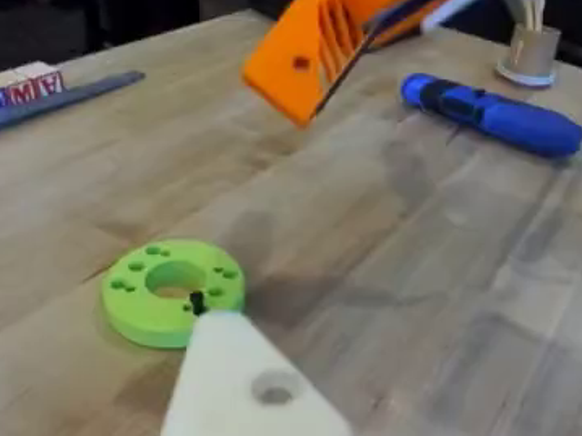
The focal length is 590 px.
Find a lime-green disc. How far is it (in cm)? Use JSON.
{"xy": [172, 268], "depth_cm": 39.9}
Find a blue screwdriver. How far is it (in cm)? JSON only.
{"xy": [534, 128], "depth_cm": 61.2}
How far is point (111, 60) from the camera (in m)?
0.70
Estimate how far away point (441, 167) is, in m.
0.59
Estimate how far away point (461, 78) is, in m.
0.79
